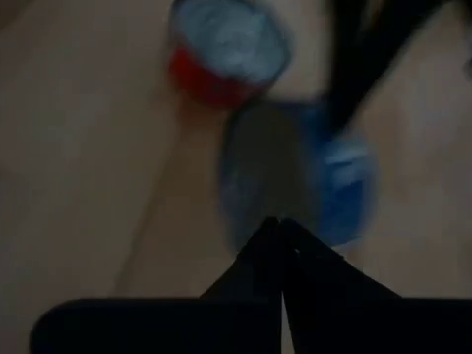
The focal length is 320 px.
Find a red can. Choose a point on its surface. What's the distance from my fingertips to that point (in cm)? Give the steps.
Where the fingertips would meet: at (284, 235), depth ≈ 11.0 cm
Red can: at (229, 59), depth ≈ 19.3 cm
Ahead = object depth − fingertip depth = 19.3 − 11.0 = 8.3 cm
Right of the fingertips ≈ -2.5 cm
Down from the fingertips ≈ -9.2 cm
Straight-line distance = √(ahead² + right² + down²) = √(8.3² + (-2.5)² + (-9.2)²) = 12.6 cm
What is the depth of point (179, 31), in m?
0.188
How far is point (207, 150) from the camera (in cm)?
19.7
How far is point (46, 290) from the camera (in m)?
0.137
